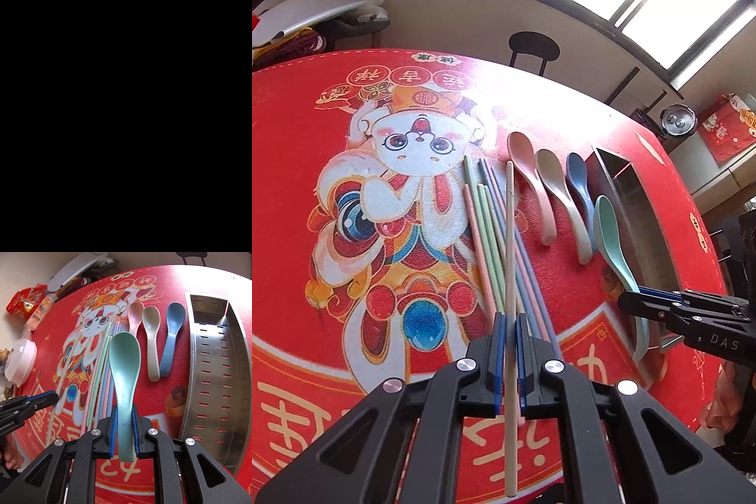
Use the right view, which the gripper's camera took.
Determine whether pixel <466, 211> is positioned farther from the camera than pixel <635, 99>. no
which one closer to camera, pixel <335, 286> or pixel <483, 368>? pixel <483, 368>
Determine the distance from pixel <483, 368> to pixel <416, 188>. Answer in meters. 0.185
